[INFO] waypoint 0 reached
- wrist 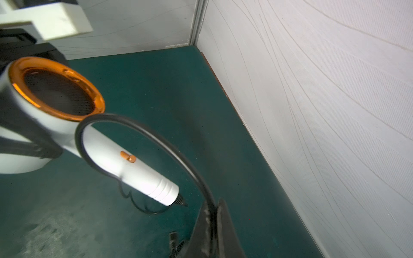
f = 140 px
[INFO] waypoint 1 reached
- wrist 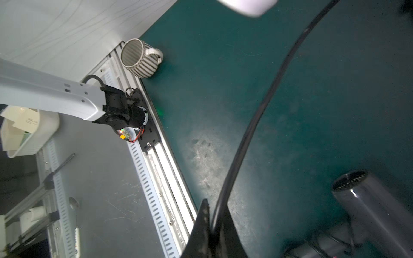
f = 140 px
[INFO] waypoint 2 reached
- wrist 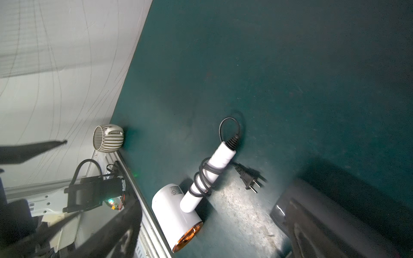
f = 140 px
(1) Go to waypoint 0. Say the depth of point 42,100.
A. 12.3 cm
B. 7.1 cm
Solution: A
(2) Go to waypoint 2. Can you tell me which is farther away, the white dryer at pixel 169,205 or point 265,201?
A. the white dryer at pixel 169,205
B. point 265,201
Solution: A
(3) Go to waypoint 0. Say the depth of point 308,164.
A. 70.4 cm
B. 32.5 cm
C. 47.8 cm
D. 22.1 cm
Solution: C
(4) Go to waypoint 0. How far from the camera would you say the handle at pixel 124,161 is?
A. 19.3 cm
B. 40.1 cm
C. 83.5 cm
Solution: A
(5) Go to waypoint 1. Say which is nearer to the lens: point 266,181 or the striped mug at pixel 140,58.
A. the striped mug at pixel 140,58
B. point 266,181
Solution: B
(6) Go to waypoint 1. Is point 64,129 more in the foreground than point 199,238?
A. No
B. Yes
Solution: A
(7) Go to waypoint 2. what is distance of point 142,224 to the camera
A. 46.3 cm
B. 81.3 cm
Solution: A
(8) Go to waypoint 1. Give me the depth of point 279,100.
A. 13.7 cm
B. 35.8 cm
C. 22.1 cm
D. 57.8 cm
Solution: B
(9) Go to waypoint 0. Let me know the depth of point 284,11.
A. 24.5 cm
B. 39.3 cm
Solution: B
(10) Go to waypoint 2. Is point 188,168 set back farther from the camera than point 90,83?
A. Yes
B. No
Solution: B
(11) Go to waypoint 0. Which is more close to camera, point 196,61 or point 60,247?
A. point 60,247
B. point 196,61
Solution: A
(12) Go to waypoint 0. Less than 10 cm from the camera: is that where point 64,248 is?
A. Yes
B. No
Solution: B
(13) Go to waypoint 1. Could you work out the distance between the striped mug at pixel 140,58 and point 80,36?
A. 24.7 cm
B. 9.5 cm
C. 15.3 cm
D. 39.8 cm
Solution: A
